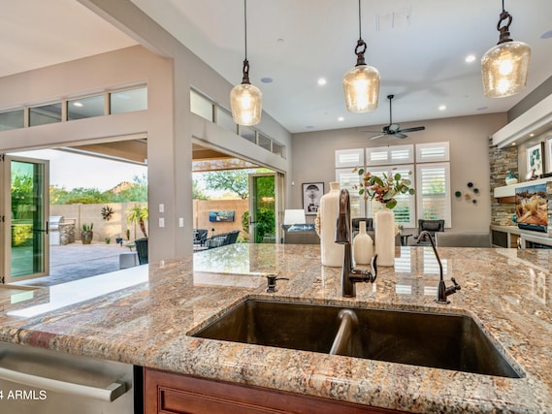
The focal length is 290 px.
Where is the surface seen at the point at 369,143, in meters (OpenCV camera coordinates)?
(2.41, -1.62, 7.46)

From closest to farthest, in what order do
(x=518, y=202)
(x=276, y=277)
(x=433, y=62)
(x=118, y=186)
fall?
(x=276, y=277) → (x=433, y=62) → (x=518, y=202) → (x=118, y=186)

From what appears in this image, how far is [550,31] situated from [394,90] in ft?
7.12

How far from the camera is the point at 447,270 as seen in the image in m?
1.47

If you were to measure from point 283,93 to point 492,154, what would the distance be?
197 inches

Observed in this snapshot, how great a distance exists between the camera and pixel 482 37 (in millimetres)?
3593

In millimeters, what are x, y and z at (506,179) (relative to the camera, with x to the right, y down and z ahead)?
(4803, -566, 5913)

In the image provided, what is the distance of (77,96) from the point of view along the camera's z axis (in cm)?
423

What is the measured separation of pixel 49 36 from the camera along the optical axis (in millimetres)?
3628

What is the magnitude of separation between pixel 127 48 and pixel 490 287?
456 cm

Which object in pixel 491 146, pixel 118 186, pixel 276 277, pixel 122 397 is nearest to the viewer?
pixel 122 397

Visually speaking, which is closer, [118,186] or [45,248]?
[45,248]

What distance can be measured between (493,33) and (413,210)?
165 inches

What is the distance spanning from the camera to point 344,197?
1186 millimetres

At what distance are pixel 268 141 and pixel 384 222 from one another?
17.7 ft

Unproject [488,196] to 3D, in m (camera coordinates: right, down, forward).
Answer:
(4.91, -0.25, 6.59)

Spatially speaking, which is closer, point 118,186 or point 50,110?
point 50,110

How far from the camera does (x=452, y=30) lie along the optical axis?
347 centimetres

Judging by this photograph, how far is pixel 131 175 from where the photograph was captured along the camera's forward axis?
889cm

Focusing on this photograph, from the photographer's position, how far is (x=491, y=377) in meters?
0.56

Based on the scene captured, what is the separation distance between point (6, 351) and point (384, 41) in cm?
441

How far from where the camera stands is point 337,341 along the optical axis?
807 mm

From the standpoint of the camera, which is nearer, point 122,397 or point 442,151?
point 122,397
